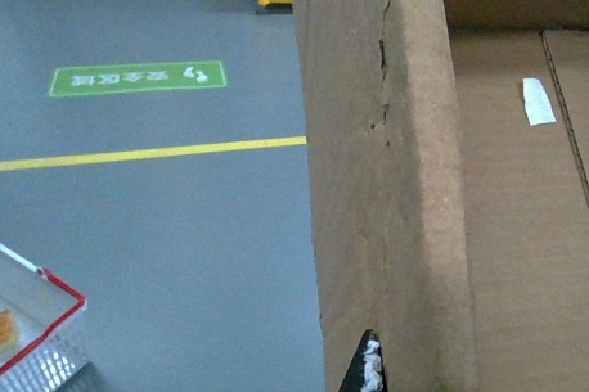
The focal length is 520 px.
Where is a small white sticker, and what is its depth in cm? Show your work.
Pixel: (536, 102)
Endpoints: (528, 78), (543, 124)
Size in the image = √((543 - 528)² + (124 - 78)²) = 48 px
True size ≈ 3.0 cm
Distance from the camera = focal length · true size / size in the image = 520 · 3.0 / 48 = 32.5 cm
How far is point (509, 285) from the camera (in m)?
0.259
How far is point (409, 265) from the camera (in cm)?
7.0
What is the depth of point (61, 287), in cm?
101.6
